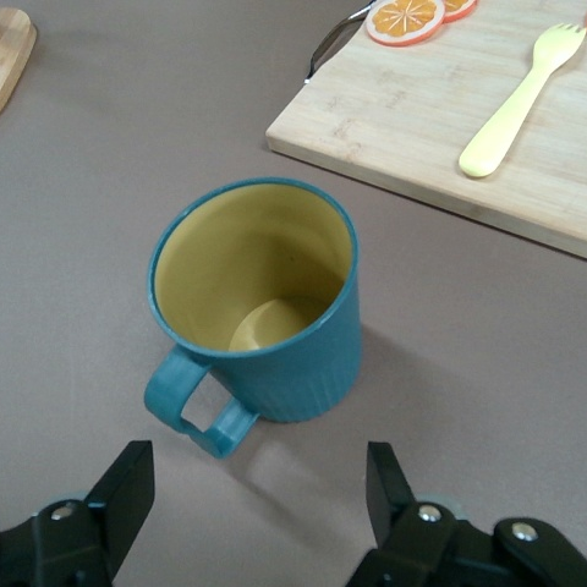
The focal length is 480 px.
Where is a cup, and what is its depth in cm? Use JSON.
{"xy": [253, 269], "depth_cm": 24.8}
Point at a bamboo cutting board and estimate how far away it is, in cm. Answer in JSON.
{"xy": [387, 116], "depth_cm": 31.9}
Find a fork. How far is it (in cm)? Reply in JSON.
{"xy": [558, 43], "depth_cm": 31.2}
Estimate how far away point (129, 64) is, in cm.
43.8
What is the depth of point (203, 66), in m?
0.415
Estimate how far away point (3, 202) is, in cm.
37.3
